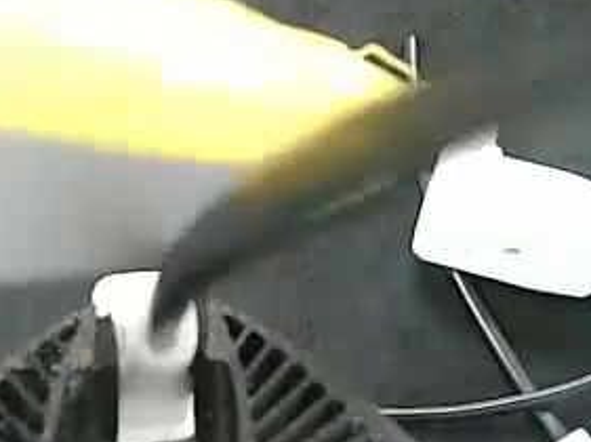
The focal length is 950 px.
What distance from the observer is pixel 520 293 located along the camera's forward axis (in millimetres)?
273

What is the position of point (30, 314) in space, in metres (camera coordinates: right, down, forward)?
(-0.076, 0.027, 0.269)

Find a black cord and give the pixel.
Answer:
(295,203)

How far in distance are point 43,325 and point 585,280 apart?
0.150m

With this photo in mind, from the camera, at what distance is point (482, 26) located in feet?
1.006

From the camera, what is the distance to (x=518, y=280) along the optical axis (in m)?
0.267

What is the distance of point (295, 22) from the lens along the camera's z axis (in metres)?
0.307

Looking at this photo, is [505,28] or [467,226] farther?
[505,28]

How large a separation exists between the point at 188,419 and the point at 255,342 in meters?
0.015

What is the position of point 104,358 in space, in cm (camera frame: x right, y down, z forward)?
(-2.4, 1.8, 12.0)

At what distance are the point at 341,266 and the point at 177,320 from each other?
15.5 cm

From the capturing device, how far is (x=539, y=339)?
0.268 metres

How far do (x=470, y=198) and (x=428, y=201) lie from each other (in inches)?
0.51

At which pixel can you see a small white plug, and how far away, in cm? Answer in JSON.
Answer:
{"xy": [150, 365], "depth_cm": 12.7}

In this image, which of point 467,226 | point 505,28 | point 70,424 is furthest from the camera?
point 505,28

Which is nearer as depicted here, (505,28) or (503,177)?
(503,177)

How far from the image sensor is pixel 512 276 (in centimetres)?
26.7

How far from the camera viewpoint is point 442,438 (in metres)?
0.258

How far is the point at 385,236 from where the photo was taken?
0.916 ft
